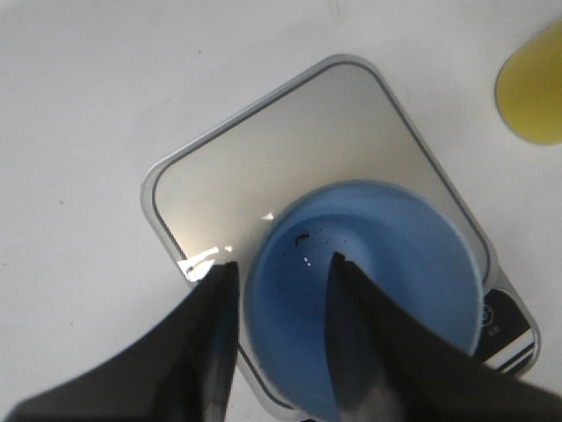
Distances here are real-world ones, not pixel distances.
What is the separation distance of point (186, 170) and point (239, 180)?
0.087 feet

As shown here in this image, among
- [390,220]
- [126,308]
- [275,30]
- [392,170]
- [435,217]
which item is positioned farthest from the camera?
[275,30]

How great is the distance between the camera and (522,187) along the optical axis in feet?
0.867

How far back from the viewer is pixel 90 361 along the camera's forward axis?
0.783 ft

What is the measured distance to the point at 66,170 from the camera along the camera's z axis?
248 millimetres

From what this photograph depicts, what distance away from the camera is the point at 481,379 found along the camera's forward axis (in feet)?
0.216

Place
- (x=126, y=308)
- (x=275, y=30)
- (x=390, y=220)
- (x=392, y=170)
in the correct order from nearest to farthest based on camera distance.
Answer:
(x=390, y=220) < (x=392, y=170) < (x=126, y=308) < (x=275, y=30)

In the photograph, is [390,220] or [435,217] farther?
[390,220]

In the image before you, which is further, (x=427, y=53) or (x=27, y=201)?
(x=427, y=53)

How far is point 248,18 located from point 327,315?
201 millimetres

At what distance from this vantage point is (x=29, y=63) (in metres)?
0.253

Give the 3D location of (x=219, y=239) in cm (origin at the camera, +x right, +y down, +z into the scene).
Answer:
(-3.1, 2.4, 21.3)

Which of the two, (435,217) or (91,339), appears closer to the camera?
(435,217)

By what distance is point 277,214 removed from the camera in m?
0.215

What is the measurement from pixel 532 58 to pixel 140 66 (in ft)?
0.726

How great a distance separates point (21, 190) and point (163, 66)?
10.7cm

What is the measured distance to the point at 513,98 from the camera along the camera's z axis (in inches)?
9.91

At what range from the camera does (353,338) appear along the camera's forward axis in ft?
0.317

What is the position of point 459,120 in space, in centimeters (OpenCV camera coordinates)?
(10.9, -4.4, 26.6)

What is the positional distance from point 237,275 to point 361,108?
0.135 metres

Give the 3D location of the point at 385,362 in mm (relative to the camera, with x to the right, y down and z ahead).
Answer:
(18, 30, 75)

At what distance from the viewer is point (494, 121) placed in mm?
268
